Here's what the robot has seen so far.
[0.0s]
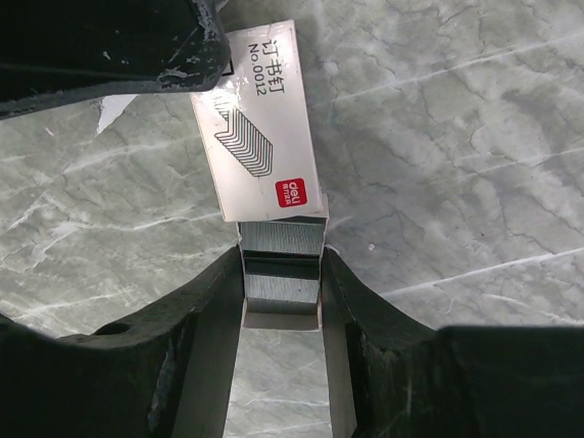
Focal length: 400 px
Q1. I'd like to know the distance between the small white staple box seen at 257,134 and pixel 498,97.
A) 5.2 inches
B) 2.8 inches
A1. B

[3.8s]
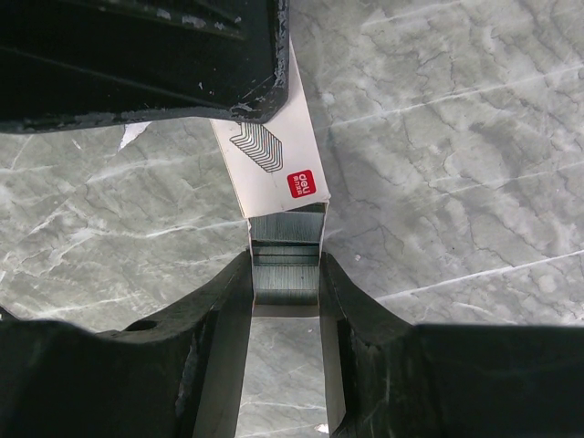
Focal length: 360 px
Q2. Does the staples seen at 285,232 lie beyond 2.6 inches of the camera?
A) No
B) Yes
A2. B

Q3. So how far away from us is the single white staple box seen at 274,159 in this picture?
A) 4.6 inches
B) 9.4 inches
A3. A

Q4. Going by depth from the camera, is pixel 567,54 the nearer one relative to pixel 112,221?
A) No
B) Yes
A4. B

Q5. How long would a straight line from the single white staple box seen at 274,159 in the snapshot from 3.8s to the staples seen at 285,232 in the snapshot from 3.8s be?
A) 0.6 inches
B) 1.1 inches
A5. B

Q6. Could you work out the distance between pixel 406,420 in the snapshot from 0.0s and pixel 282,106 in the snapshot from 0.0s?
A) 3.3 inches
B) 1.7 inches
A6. A

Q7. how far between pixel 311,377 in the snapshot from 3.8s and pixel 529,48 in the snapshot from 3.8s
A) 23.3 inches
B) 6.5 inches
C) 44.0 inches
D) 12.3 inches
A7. B

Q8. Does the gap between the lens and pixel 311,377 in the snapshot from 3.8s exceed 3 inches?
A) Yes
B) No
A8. A

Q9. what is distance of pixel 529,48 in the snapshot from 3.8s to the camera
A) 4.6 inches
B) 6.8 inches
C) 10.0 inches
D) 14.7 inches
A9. A

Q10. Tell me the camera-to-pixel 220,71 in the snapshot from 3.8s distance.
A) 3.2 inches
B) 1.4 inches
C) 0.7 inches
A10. A

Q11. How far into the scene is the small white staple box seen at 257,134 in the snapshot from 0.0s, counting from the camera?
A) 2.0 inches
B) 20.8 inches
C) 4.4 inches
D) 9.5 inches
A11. C

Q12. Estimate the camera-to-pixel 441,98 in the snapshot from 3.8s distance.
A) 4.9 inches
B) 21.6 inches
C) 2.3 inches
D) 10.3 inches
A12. A

